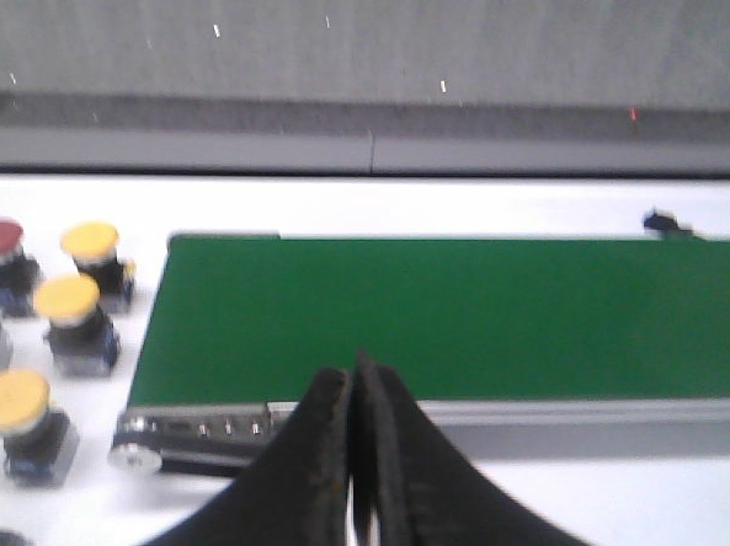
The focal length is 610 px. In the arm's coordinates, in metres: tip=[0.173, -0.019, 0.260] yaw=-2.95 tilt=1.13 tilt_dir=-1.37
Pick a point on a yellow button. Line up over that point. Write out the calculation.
Yellow button: at (64, 298)
Going straight down, the gripper lands: below the picture
Error right in the picture ≈ -0.175 m
Error up in the picture ≈ 0.196 m
Picture right, in the arm's axes = (cos(yaw), sin(yaw)) = (cos(-2.95), sin(-2.95)) = (-0.982, -0.190)
Picture up, in the arm's axes = (-sin(yaw), cos(yaw)) = (0.190, -0.982)
Move = error right × picture right + error up × picture up = -0.175 × (-0.982, -0.190) + 0.196 × (0.190, -0.982) = (0.209, -0.159) m
Target = tip + move = (0.173, -0.019) + (0.209, -0.159) = (0.382, -0.178) m
Distance to move = √(0.209² + (-0.159)²) = 0.263 m
Already lined up (within 0.02 m)? 0.263 ≥ 0.02, so no
